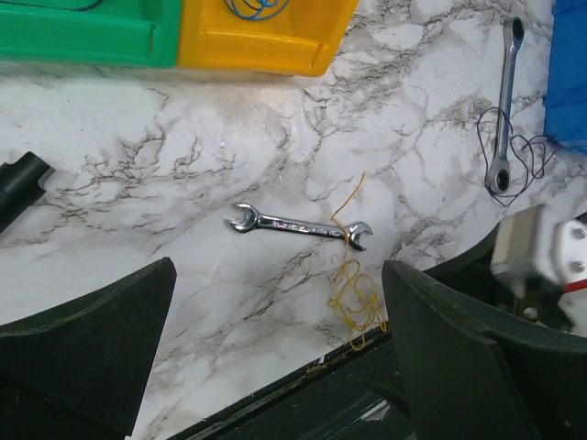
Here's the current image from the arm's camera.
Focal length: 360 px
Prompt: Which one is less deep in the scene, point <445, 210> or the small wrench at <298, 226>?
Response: Going with the small wrench at <298, 226>.

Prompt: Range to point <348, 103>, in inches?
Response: Depth: 13.5 inches.

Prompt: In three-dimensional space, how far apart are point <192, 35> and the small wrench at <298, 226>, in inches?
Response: It comes to 6.6 inches.

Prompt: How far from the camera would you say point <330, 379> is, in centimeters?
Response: Estimated at 35.1 centimeters.

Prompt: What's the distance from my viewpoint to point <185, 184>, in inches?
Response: It's roughly 10.6 inches from the lens.

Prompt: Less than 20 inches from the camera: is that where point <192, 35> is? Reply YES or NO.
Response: YES

